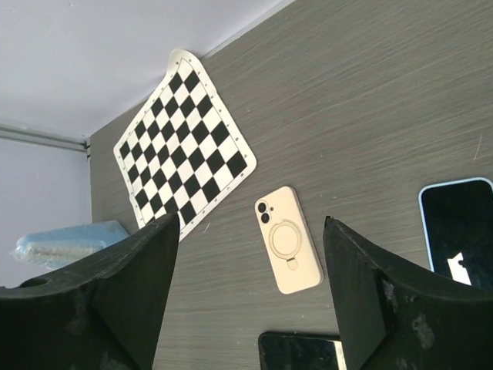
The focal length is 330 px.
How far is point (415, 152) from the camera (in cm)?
40.8
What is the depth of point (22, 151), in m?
0.86
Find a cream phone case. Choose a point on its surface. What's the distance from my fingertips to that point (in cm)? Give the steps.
Where the fingertips would meet: pixel (249, 223), depth ≈ 14.9 cm
Cream phone case: pixel (284, 230), depth ≈ 49.9 cm
Forward = object depth − fingertip depth = 49.9 − 14.9 = 35.0 cm
Right of the fingertips ≈ 4.6 cm
Down from the fingertips ≈ 5.0 cm
Total distance = √(forward² + right² + down²) = √(35.0² + 4.6² + 5.0²) = 35.7 cm
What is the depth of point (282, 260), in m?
0.50
